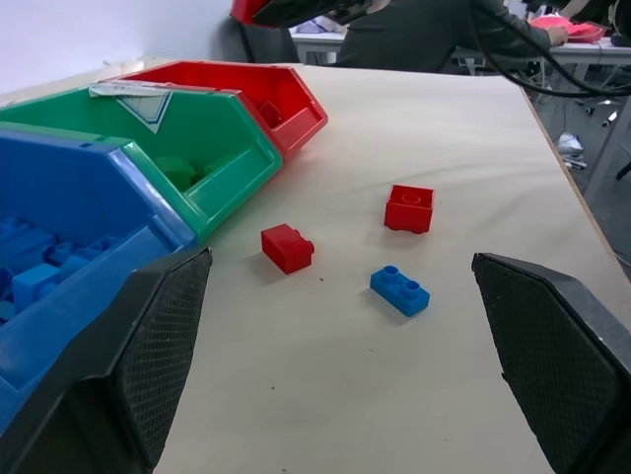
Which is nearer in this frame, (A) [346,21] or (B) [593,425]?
(B) [593,425]

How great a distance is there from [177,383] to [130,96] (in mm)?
293

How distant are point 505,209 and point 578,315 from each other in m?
0.25

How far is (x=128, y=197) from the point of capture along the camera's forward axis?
0.19 metres

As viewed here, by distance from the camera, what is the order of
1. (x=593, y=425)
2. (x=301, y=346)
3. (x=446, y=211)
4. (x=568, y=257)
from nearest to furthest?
(x=593, y=425)
(x=301, y=346)
(x=568, y=257)
(x=446, y=211)

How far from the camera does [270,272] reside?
0.771 ft

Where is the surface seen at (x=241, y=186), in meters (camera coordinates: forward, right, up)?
(0.259, -0.049, 0.035)

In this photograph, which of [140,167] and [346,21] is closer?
[140,167]

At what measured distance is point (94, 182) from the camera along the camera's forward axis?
19.5 centimetres

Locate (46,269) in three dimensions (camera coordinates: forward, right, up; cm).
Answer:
(15.7, -11.0, -1.2)

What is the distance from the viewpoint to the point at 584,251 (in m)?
0.25

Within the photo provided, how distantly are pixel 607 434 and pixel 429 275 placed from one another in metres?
0.17

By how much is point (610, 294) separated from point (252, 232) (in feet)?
0.72

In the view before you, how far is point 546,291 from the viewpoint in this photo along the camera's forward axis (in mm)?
72

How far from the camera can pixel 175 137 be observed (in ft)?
1.01

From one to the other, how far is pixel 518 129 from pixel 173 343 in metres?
0.47

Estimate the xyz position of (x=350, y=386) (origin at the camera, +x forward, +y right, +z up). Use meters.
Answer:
(0.166, 0.015, -0.063)

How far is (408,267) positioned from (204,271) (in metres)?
0.17

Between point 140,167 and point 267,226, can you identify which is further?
point 267,226

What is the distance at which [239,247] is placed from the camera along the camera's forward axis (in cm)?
25.6

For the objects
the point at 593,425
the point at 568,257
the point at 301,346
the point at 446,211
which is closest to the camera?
the point at 593,425

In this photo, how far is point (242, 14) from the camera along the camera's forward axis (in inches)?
10.23

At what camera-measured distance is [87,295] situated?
0.15 metres
